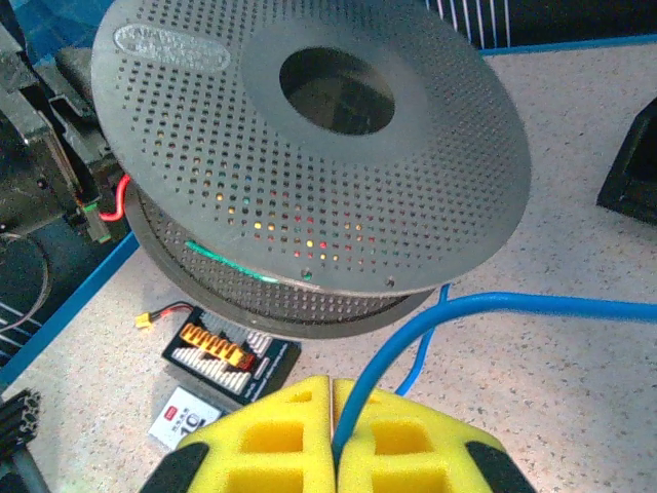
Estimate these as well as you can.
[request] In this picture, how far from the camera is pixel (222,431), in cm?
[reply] The depth is 6.7 cm.
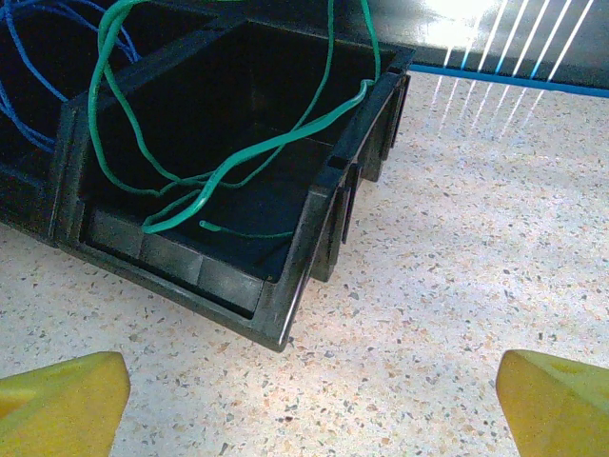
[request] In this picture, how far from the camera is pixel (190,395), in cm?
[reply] The depth is 16.0 cm.
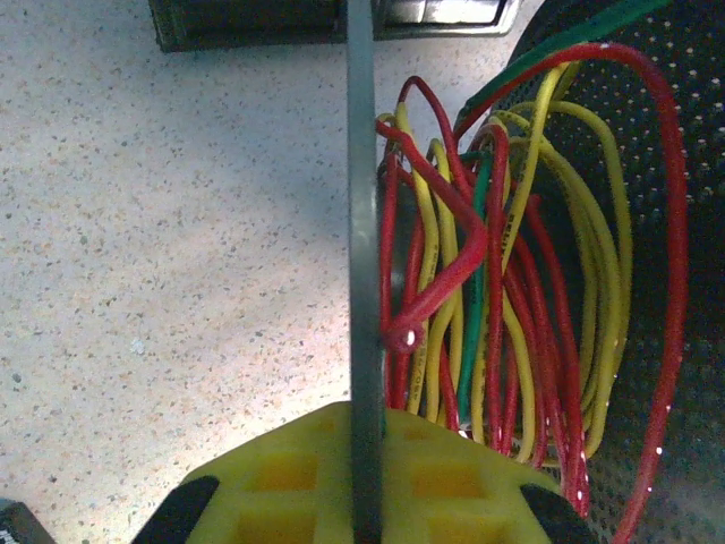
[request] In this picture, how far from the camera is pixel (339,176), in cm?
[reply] The depth is 31.1 cm.
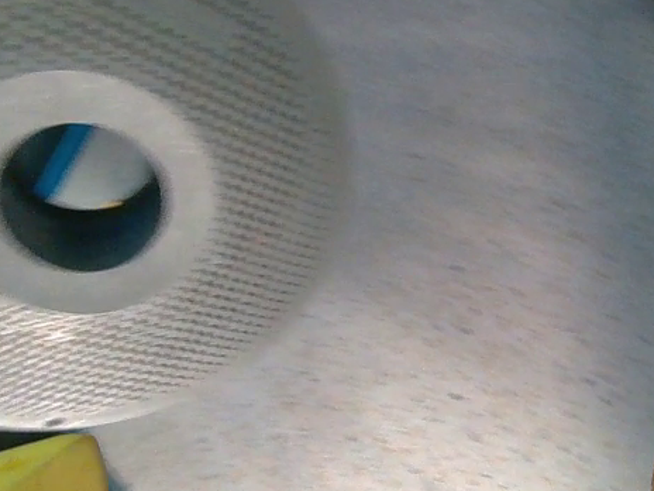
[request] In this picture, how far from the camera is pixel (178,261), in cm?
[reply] The depth is 21.2 cm.
